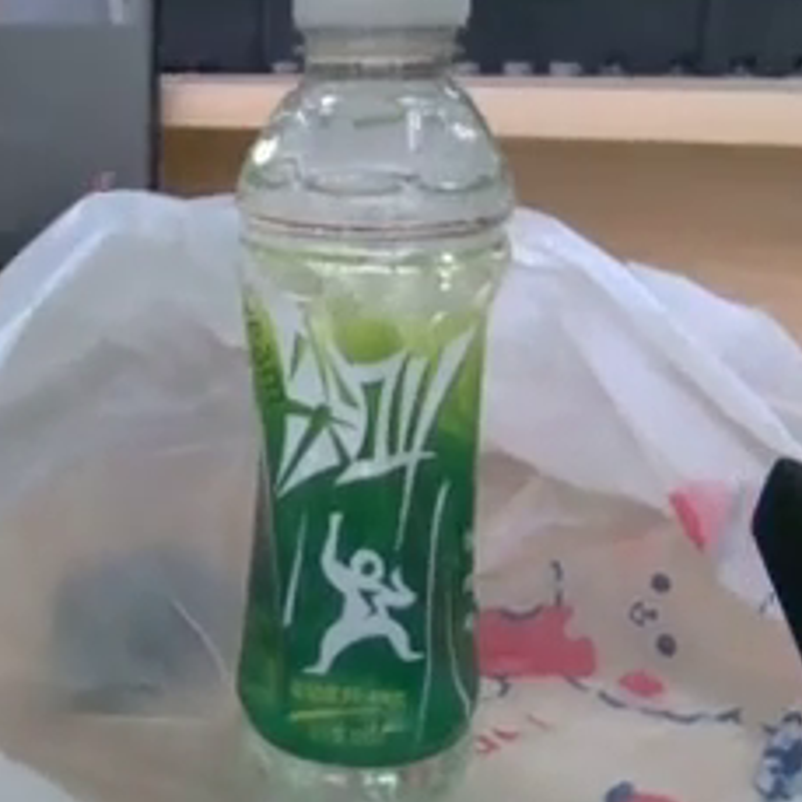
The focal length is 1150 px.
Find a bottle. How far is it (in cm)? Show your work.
Position in the image: (376, 194)
Endpoints: (252, 370), (480, 372)
Size in pixels = sqrt((480 - 252)**2 + (372 - 370)**2) = 228 px
Real size ~ 5.5 cm
Distance from the camera = focal length * real size / size in pixels = 1150 * 5.5 / 228 = 27.7 cm
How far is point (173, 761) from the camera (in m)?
0.338
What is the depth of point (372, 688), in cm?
30.8
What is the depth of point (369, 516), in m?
0.288
